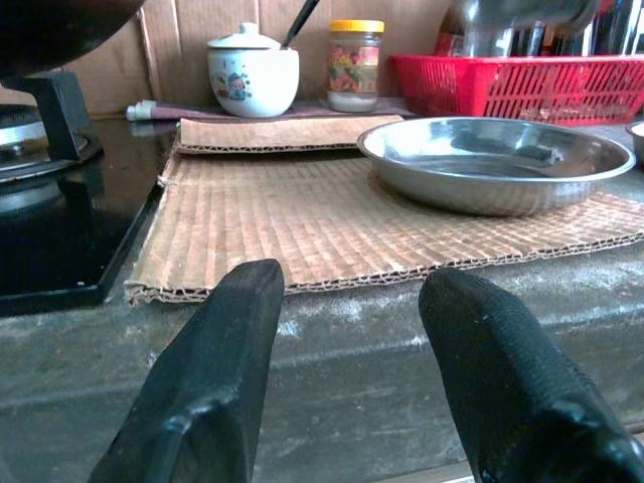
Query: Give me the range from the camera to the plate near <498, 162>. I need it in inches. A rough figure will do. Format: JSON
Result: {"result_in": 12}
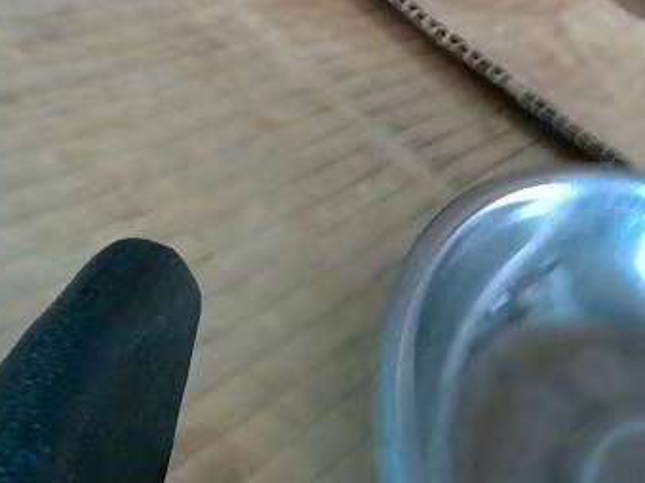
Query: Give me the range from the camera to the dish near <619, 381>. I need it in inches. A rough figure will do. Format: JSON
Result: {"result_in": 7}
